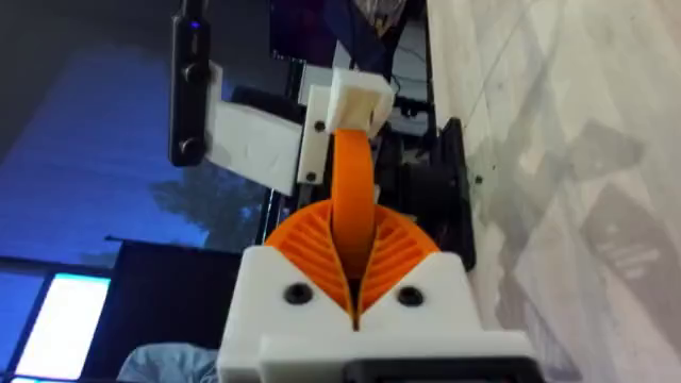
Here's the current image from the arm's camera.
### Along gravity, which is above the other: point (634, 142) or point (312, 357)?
Point (312, 357).

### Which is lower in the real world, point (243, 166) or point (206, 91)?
Point (243, 166).

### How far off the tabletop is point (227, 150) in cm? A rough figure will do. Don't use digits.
Twenty-six centimetres.

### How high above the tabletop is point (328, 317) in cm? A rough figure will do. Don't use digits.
Eighteen centimetres.

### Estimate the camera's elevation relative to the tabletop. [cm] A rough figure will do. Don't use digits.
Twenty centimetres.

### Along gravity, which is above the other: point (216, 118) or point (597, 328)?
Point (216, 118).

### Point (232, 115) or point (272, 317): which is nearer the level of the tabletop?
Point (272, 317).

